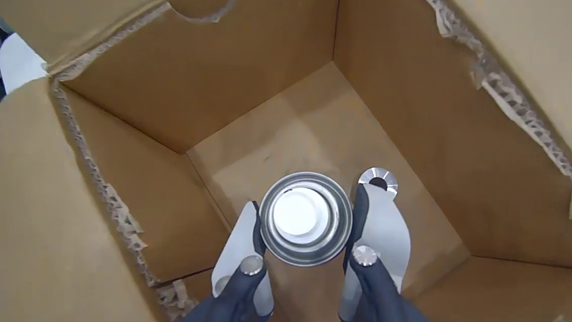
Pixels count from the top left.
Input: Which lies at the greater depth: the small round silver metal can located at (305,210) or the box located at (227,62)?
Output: The box
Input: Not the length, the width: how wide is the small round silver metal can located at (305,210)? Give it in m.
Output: 0.037 meters
